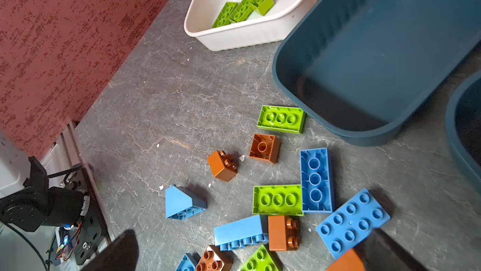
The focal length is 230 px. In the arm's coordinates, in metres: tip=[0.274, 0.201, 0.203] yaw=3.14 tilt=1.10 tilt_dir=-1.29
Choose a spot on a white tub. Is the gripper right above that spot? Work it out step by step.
White tub: at (253, 35)
Where the gripper would land: (332, 257)
Gap right in the image ≈ -0.061 m
Gap up in the image ≈ 0.293 m
Image right, in the arm's axes = (cos(yaw), sin(yaw)) = (cos(3.14), sin(3.14)) = (-1.000, 0.002)
Image up, in the arm's axes = (-sin(yaw), cos(yaw)) = (-0.002, -1.000)
Move = gap right × image right + gap up × image up = -0.061 × (-1.000, 0.002) + 0.293 × (-0.002, -1.000) = (0.060, -0.293) m
Goal = tip + move = (0.274, 0.201) + (0.060, -0.293) = (0.334, -0.092) m
Length of the move = √(0.060² + (-0.293)²) = 0.299 m
Lined up (within 0.02 m)? 0.299 ≥ 0.02, so no
